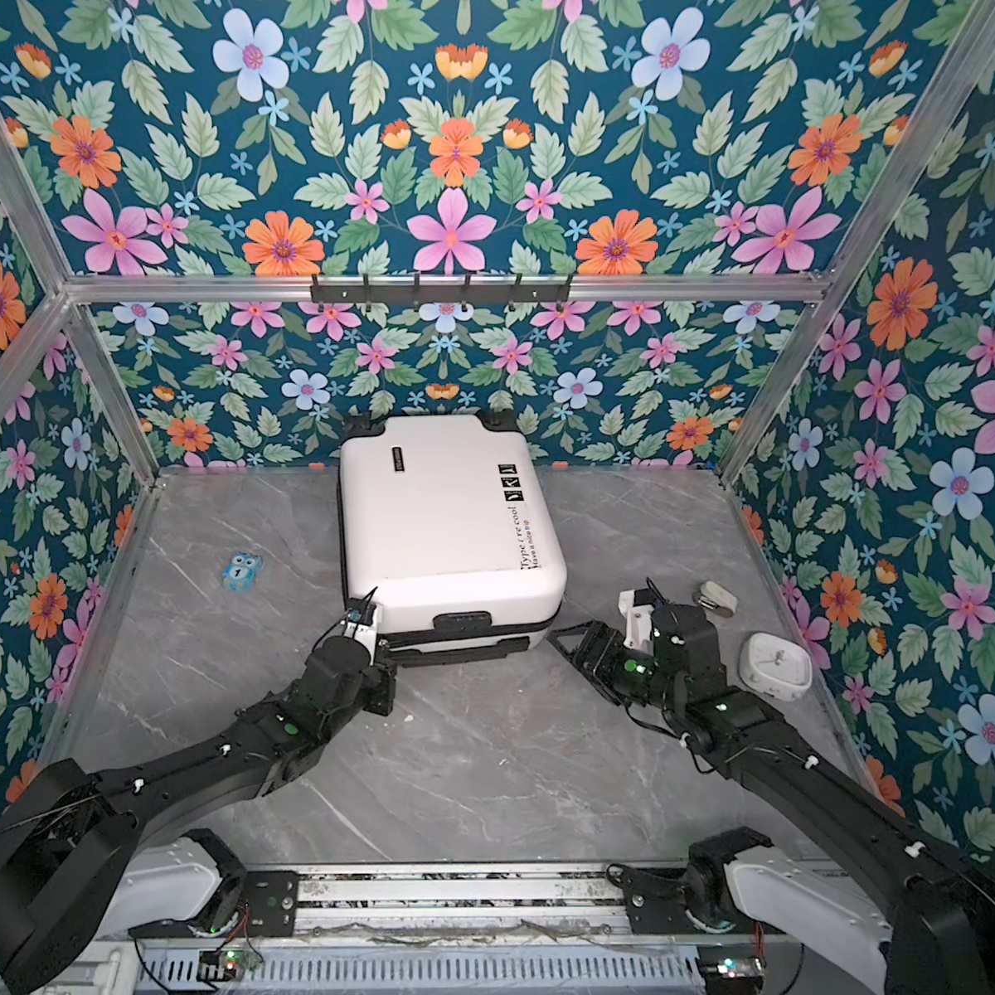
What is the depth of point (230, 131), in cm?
78.6
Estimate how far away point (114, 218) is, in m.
0.87
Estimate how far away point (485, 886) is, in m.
0.77
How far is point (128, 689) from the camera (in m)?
0.94
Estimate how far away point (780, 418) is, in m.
1.11
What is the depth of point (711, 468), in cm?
124.1
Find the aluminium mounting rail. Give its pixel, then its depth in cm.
(331, 901), 76.5 cm
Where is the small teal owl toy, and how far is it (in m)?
(241, 571), 1.049 m
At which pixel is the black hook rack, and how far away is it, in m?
(365, 293), 0.929 m
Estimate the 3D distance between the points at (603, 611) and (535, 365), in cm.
44.6
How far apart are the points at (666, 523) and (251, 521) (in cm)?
78.2
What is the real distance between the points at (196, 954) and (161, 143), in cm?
101.6
